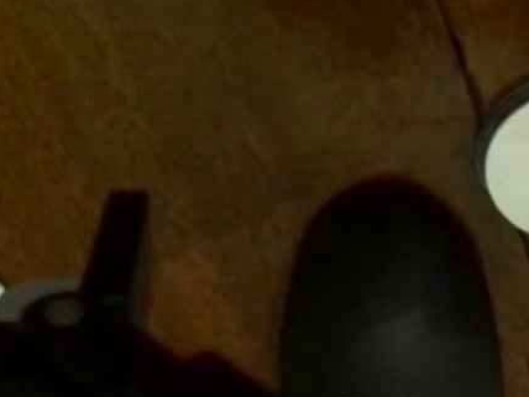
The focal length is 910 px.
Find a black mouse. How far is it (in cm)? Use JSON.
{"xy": [391, 333], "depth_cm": 23.6}
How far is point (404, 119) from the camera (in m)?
0.246
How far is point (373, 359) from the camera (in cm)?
23.6
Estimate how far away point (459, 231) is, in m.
0.250
